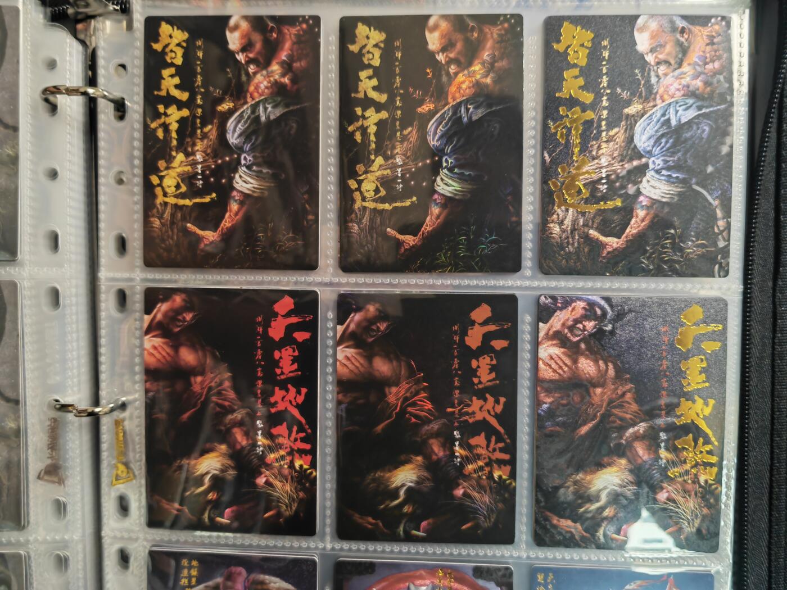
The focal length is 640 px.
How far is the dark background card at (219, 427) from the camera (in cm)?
22.8
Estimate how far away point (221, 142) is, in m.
0.224
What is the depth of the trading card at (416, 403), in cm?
22.4
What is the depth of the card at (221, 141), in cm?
22.4
